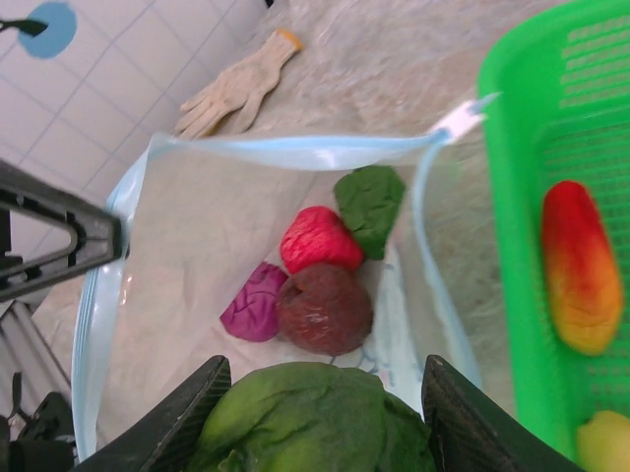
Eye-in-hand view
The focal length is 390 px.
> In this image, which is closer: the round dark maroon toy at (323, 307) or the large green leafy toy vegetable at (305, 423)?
The large green leafy toy vegetable
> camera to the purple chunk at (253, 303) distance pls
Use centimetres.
33.4 cm
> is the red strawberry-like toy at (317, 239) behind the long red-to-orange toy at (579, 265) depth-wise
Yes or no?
Yes
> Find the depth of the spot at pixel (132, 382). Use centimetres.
43.1 cm
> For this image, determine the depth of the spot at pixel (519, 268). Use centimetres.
22.1 cm
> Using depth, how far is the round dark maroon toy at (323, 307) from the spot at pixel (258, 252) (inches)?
6.4 in
